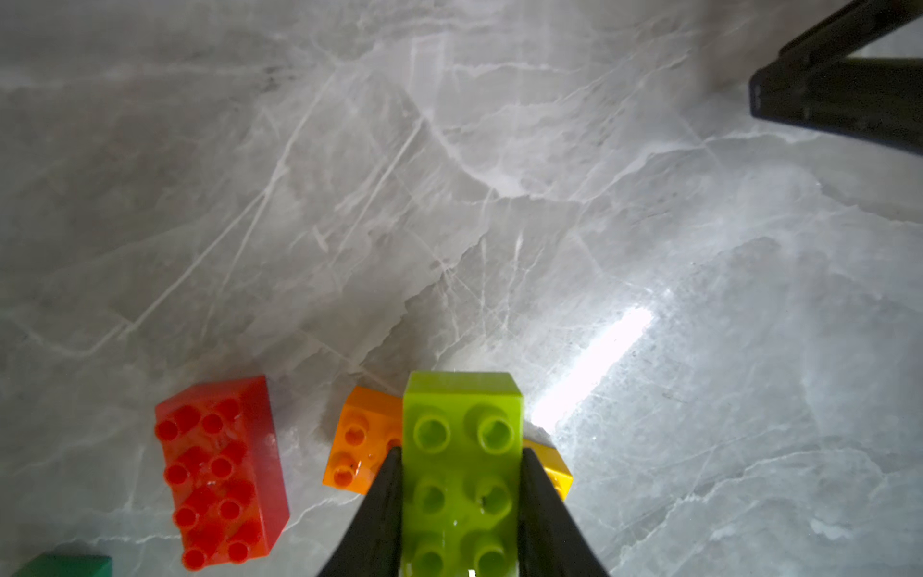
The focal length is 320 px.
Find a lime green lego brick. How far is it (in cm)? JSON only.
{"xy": [463, 409], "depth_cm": 8.4}
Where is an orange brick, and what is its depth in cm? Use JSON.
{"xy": [367, 437], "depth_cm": 12.4}
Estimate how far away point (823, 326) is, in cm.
15.6
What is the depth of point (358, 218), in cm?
13.8
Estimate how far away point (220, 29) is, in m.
0.13
